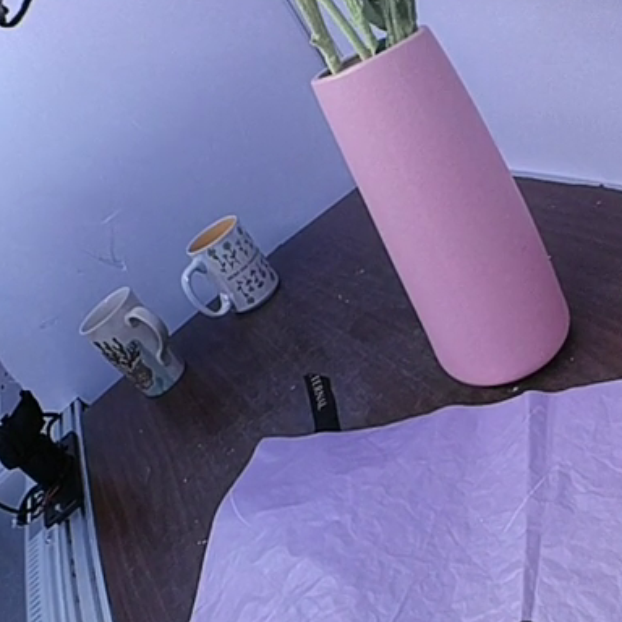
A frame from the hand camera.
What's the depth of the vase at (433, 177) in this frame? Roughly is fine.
~13 in.
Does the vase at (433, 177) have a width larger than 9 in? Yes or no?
No.
